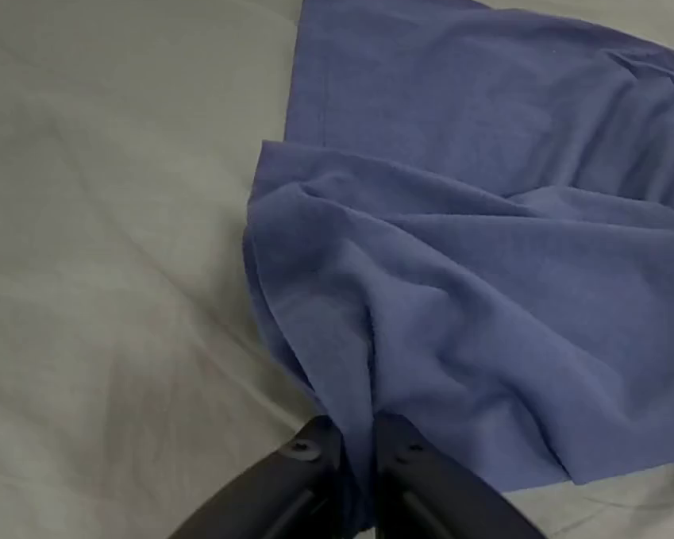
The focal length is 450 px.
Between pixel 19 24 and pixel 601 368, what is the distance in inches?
16.52

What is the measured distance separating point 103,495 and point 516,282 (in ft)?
0.543

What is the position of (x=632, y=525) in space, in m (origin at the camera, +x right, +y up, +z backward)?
(0.110, -0.101, -0.131)

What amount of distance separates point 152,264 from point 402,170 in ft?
0.369

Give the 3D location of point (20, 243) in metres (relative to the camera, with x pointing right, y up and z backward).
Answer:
(-0.141, 0.008, -0.170)

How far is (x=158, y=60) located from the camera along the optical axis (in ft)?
0.774

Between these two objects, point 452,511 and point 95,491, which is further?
point 95,491

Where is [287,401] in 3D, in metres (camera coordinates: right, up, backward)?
(-0.017, -0.045, -0.151)

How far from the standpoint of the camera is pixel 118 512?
0.126m

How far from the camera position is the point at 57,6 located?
0.267 meters

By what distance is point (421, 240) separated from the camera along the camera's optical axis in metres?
0.170

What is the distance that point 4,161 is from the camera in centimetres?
19.0

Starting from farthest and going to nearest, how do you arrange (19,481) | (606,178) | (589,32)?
(589,32), (606,178), (19,481)

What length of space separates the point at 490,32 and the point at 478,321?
230 mm

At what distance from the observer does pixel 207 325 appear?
16.2cm

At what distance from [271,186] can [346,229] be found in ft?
0.164

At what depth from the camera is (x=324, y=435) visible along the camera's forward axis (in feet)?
0.341

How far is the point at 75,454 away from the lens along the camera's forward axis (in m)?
0.133

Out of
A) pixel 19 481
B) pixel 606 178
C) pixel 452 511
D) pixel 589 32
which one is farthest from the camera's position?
pixel 589 32

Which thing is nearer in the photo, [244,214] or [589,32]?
[244,214]

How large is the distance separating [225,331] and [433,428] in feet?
0.263

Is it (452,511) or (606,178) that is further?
(606,178)

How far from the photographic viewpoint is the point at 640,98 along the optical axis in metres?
0.255
